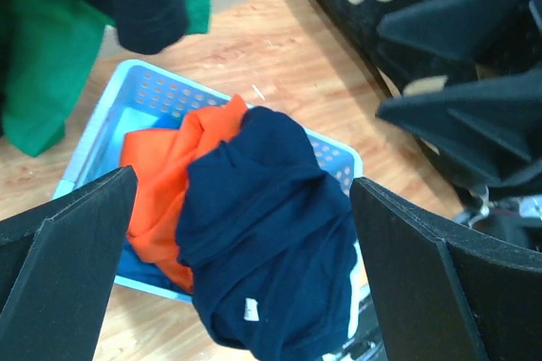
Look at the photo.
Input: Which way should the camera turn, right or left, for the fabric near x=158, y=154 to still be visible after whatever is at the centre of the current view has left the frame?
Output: left
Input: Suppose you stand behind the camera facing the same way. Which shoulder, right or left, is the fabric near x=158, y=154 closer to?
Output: left
